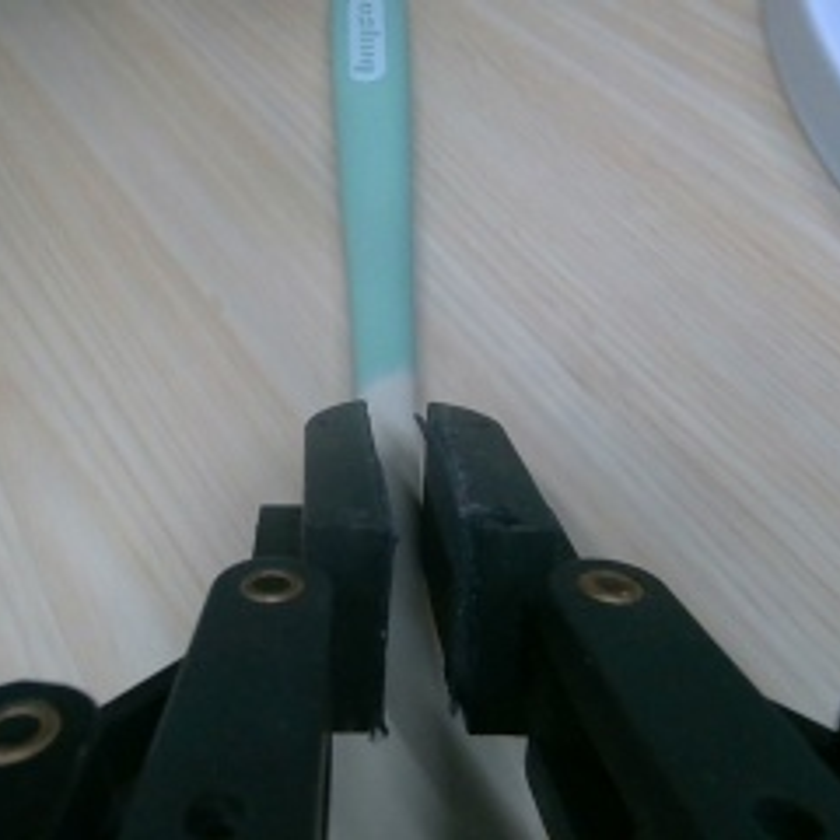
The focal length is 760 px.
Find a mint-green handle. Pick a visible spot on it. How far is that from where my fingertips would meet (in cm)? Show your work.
Where the fingertips would meet: pixel (391, 463), depth ≈ 11.2 cm
Mint-green handle: pixel (365, 222), depth ≈ 13.3 cm
Forward = object depth - fingertip depth = 13.3 - 11.2 = 2.1 cm
Right of the fingertips ≈ -0.3 cm
Down from the fingertips ≈ -4.1 cm
Total distance = sqrt(forward^2 + right^2 + down^2) = sqrt(2.1^2 + (-0.3)^2 + (-4.1)^2) = 4.6 cm
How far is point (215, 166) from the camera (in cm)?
14.7
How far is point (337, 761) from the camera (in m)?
0.102
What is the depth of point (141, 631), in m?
0.112
